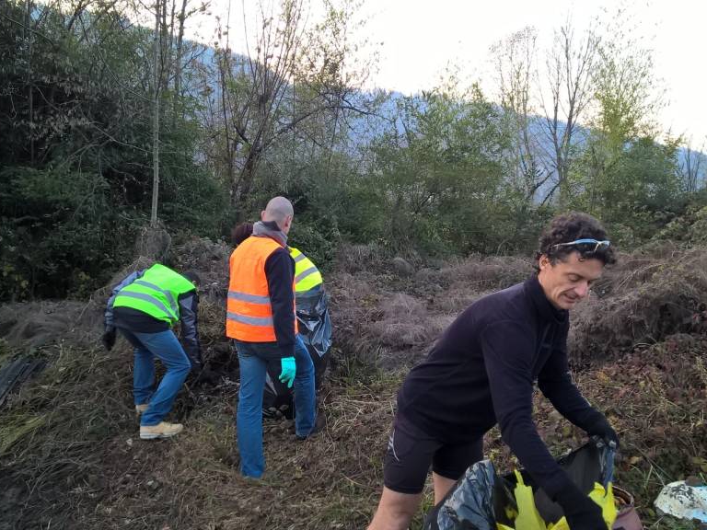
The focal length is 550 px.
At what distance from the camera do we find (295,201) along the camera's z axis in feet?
38.1

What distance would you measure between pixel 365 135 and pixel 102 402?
8.75 meters

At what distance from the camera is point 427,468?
2.13 m

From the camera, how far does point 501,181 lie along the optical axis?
486 inches

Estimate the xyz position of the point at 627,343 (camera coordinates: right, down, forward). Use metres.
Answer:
(2.34, 0.67, 4.62)

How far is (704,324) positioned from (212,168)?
9722 millimetres

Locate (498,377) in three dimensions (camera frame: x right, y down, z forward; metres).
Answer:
(0.46, 0.35, 1.72)

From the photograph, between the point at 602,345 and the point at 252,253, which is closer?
the point at 252,253

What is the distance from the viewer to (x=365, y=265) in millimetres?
9826

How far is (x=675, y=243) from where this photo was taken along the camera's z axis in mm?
6523

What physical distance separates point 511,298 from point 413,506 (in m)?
0.96

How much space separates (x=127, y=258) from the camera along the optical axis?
8897mm

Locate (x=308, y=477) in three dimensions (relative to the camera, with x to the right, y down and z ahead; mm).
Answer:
(-307, 1465, 3804)

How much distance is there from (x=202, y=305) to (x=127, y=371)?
1.06 m

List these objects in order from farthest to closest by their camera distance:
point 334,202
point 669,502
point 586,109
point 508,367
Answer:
point 586,109, point 334,202, point 669,502, point 508,367

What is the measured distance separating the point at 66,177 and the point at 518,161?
10118mm

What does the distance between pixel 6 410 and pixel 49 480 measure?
132 cm

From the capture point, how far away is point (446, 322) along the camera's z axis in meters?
6.13

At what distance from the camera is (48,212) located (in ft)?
29.2

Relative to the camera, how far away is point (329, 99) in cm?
1221

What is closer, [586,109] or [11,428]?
[11,428]

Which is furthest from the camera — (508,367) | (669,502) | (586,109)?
(586,109)

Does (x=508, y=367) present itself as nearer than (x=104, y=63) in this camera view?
Yes
